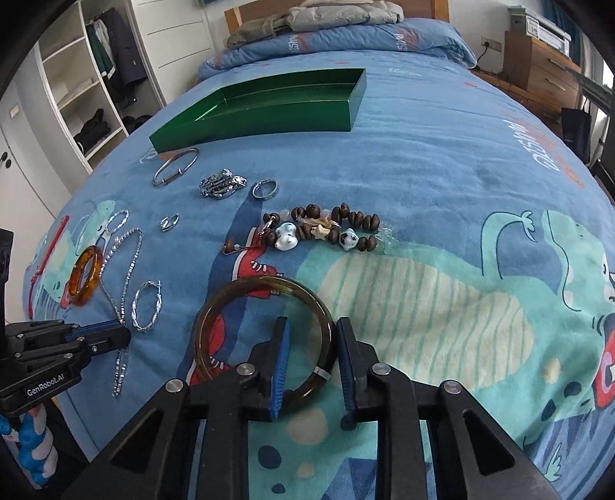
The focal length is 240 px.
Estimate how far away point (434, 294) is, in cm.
11.0
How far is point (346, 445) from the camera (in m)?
0.081
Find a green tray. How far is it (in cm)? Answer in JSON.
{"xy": [293, 106], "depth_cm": 20.0}
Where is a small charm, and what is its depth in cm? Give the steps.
Pixel: (287, 240)
Edges: (283, 223), (287, 250)
Size in pixels = sqrt((287 - 283)^2 + (250 - 223)^2) = 27 px
Real size ≈ 1.6 cm
Depth = focal length * real size / size in pixels = 240 * 1.6 / 27 = 14.2 cm
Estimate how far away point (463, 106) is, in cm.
25.5
